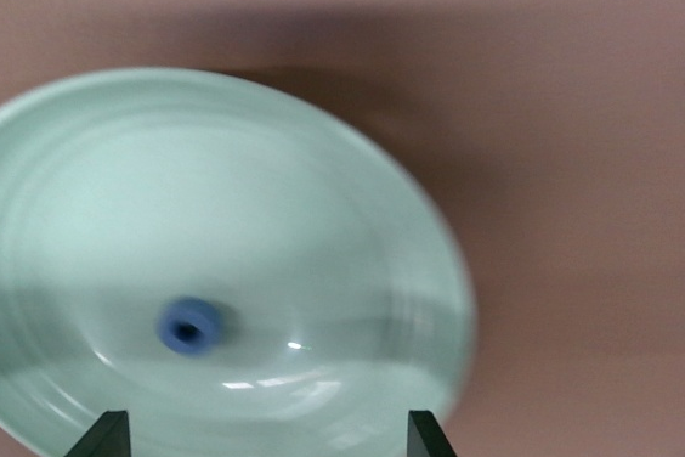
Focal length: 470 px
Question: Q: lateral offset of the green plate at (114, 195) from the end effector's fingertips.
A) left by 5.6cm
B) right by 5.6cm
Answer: A

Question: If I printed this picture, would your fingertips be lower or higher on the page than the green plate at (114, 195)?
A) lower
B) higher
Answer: A

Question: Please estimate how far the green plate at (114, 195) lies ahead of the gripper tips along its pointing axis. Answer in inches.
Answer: 0.5in

